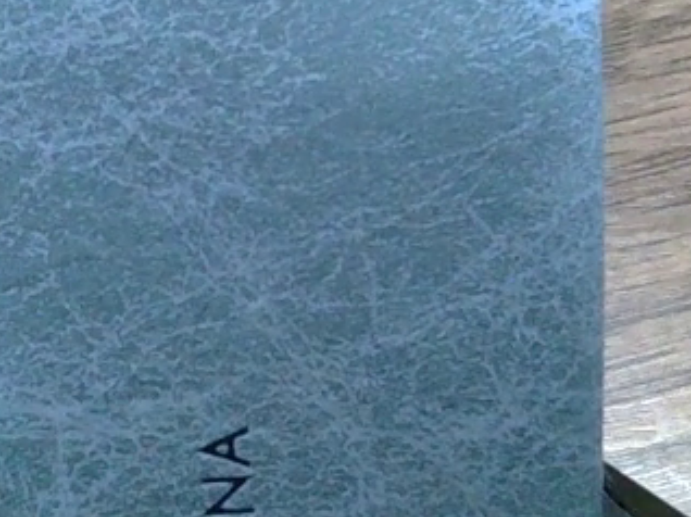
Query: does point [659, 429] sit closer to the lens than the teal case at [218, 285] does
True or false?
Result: false
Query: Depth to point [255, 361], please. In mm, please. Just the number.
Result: 71
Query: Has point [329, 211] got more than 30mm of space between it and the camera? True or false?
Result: true
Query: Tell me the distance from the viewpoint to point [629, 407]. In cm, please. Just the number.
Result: 12
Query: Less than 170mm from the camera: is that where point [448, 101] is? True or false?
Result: true
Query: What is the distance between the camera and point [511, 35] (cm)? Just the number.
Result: 7
